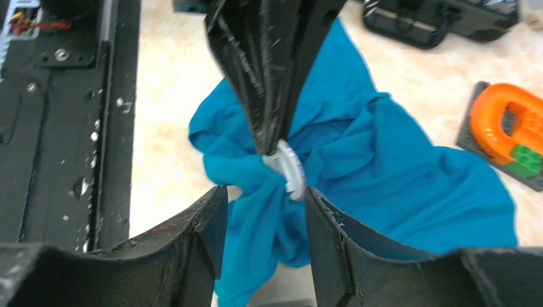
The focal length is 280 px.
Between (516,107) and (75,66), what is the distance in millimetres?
608

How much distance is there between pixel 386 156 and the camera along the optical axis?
0.319 metres

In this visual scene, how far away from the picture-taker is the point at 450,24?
43.1 centimetres

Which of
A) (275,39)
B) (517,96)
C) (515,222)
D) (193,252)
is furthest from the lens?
(517,96)

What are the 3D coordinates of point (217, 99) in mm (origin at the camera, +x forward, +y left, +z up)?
(360, 71, 73)

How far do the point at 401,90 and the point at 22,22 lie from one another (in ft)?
1.746

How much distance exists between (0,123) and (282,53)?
0.362 meters

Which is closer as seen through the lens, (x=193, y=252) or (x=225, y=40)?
(x=193, y=252)

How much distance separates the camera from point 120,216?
302 mm

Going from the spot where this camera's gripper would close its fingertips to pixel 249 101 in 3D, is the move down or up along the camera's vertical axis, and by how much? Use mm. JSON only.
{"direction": "up", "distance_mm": 52}

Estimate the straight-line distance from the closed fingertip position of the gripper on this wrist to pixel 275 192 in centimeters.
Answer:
2.6

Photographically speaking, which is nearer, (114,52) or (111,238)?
(111,238)

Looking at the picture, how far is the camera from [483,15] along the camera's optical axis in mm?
421

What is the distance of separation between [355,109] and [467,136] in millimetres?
170

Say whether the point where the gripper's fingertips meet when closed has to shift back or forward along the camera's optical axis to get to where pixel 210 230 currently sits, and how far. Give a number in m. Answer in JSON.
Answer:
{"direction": "back", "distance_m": 0.040}

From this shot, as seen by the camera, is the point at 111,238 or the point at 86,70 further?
the point at 86,70

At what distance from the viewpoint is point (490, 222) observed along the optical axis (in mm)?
336

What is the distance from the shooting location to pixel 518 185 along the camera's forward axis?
37.5 centimetres

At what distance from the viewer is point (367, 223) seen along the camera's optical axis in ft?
1.042

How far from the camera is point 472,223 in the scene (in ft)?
1.097

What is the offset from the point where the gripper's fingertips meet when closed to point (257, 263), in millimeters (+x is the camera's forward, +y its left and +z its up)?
(47, 6, -57)

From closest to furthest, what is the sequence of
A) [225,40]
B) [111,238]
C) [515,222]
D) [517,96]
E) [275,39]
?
[275,39]
[225,40]
[111,238]
[515,222]
[517,96]

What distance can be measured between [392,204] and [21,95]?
18.17 inches

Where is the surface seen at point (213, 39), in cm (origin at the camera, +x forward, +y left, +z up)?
(16.1, 3.4, 6.8)

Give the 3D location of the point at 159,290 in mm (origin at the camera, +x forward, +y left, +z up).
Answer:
(62, 26, -31)

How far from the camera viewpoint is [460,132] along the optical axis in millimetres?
390

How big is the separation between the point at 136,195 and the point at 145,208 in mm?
19
